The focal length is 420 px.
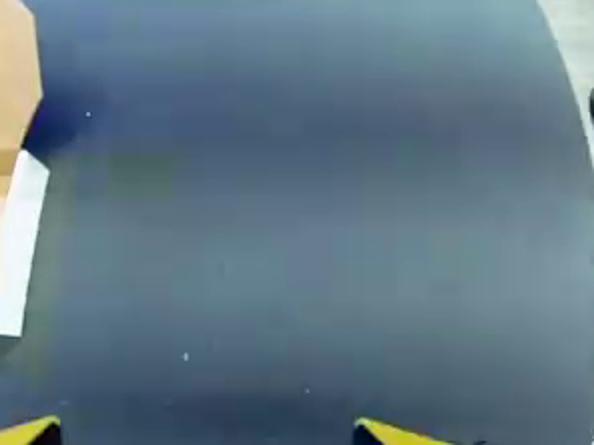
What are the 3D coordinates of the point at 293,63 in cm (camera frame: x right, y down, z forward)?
(0.2, -13.3, 33.6)

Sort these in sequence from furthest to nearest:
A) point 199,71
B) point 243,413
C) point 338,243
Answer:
point 199,71 → point 338,243 → point 243,413

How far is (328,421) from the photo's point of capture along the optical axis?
0.26m

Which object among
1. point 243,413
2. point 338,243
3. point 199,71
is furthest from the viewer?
point 199,71

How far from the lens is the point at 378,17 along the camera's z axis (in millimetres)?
355

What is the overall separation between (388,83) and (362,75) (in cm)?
2.3

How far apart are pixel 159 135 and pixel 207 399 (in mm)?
204

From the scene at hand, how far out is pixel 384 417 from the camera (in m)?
0.27

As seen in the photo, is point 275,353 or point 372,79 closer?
point 275,353

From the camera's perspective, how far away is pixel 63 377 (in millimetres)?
262

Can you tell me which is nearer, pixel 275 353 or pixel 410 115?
pixel 275 353

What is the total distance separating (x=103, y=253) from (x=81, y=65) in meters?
0.19

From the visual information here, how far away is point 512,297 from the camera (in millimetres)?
290

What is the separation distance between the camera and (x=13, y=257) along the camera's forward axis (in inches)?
10.25

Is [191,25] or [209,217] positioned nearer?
[209,217]

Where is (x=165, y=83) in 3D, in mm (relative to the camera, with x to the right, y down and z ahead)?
(-105, -120, 329)

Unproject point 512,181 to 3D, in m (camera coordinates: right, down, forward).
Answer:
(0.181, -0.037, 0.316)

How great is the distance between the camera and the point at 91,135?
1.035ft

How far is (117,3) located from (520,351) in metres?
0.48

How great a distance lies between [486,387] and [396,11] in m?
0.33

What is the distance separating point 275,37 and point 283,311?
0.760 feet

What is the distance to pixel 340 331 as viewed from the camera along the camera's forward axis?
0.917 ft

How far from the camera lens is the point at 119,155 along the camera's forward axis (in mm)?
310
